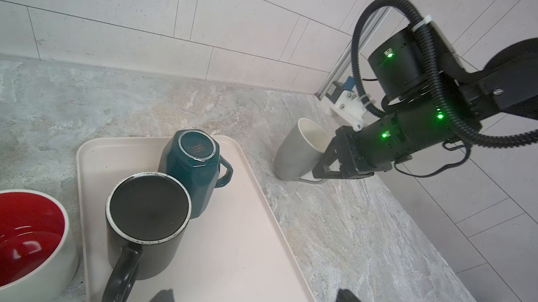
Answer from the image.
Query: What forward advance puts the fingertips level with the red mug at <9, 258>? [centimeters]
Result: Roughly 10.3cm.
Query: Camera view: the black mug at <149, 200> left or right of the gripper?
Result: Left, no doubt.
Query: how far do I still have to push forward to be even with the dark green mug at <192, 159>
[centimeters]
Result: 17.7cm more.
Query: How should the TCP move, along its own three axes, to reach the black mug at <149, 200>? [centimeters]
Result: Move the gripper 10.8cm to the left, 4.3cm down and 12.8cm forward.
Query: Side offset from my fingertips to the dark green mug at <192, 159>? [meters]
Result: Approximately 0.075m to the left.
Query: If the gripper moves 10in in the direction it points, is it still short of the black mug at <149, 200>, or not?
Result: no
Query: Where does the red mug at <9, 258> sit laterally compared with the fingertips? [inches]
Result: 9.8in to the left, roughly.
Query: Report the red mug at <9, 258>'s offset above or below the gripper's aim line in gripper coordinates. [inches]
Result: In the end effector's frame, the vertical correction needed to align with the red mug at <9, 258> is 3.6in down.
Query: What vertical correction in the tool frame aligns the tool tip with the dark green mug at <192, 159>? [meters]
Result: It's 0.024m down.
